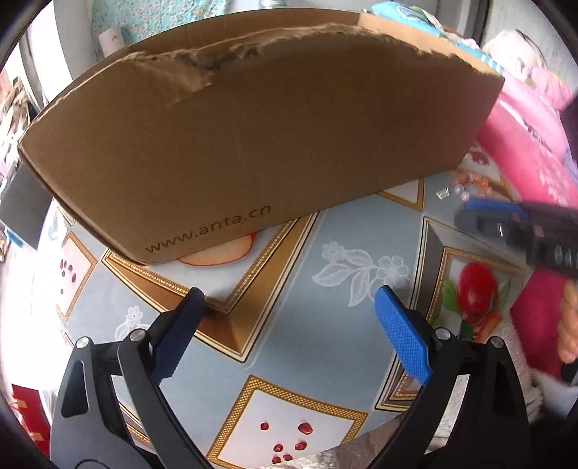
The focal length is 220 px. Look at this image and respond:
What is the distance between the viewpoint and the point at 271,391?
90 millimetres

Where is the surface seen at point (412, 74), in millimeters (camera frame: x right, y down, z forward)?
(54, -69, 69)

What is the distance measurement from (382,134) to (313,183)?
0.05 m

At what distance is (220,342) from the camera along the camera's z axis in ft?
0.34

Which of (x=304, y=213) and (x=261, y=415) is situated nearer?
(x=261, y=415)

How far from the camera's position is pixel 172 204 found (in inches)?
3.49

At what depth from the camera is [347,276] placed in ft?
0.40

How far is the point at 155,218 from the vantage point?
0.298 feet

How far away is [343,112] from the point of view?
0.08 m

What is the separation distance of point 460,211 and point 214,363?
209mm

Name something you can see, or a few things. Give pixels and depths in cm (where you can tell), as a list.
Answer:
- bracelet [470, 181]
- brown cardboard box [270, 144]: 8.4 cm

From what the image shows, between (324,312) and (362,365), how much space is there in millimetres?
37

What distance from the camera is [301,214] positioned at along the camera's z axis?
140 mm

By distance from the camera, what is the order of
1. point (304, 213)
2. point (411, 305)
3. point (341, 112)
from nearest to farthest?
point (341, 112)
point (411, 305)
point (304, 213)

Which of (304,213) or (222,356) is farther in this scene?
(304,213)

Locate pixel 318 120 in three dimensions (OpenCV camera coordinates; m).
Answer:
(0.011, -0.044, 0.081)

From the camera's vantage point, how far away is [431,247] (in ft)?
0.43

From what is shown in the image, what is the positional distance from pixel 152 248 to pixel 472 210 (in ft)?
0.68
